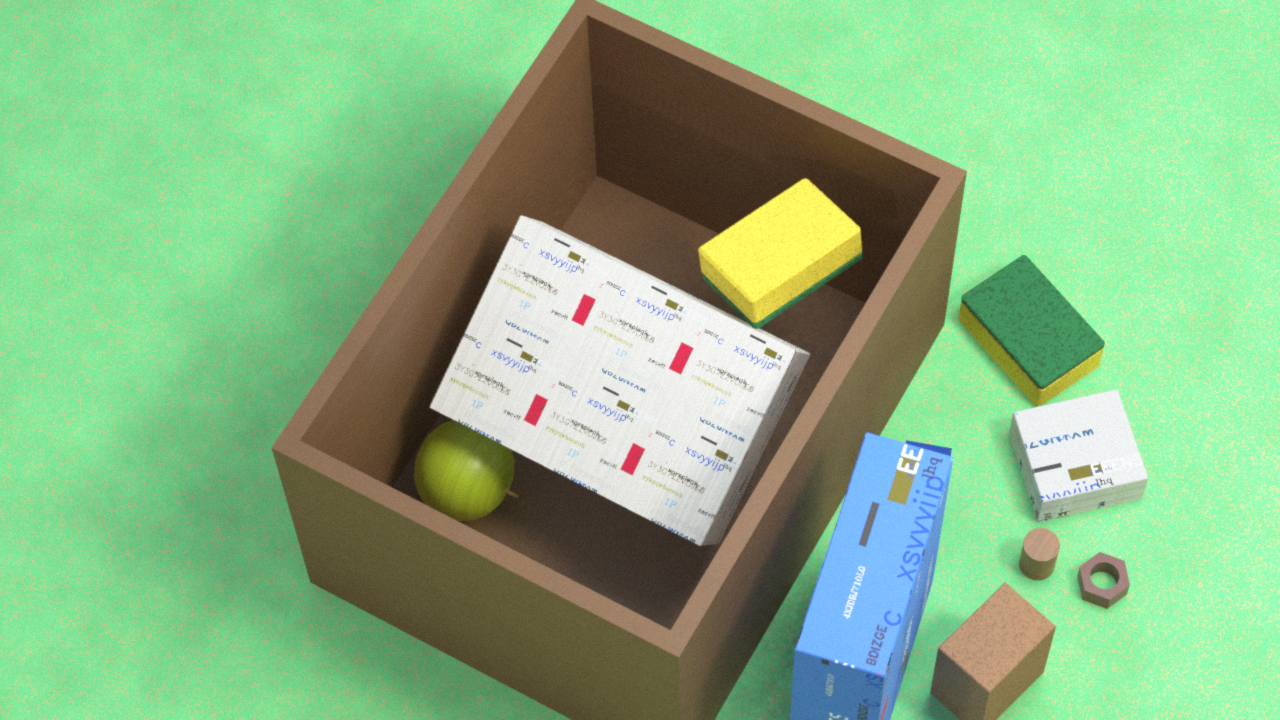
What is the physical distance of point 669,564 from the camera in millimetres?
2167

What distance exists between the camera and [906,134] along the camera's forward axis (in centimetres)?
233.0

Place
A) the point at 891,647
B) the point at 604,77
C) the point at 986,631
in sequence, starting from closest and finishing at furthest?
the point at 891,647 < the point at 986,631 < the point at 604,77

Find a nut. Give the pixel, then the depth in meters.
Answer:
(1110, 568), 2.152 meters

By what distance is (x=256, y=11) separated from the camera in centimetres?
239.3

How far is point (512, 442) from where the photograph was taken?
2094 mm

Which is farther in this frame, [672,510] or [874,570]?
[672,510]

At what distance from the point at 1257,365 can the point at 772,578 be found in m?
0.42

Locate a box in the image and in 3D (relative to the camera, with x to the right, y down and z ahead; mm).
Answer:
[619,381], at (-14, 15, 2078)

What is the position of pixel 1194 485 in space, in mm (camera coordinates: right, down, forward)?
(396, 90, 2191)

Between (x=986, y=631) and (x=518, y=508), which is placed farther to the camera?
(x=518, y=508)

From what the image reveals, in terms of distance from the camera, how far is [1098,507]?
2.18 meters

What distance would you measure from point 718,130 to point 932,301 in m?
0.19

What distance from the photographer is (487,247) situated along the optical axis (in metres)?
2.15

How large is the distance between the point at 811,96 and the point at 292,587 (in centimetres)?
55.3

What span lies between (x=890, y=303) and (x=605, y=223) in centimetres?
34.2

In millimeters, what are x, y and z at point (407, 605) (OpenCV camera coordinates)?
(-159, 168, 2097)

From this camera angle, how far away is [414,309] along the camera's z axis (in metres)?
2.07

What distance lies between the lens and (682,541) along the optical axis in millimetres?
2175
